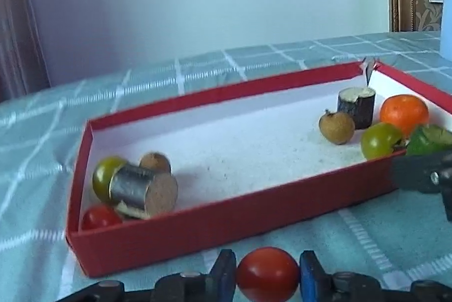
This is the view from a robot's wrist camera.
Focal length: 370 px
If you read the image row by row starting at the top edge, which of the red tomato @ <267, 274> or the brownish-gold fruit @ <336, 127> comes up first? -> the brownish-gold fruit
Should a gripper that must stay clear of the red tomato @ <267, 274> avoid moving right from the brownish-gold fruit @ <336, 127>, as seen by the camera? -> no
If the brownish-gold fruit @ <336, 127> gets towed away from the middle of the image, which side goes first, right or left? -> right
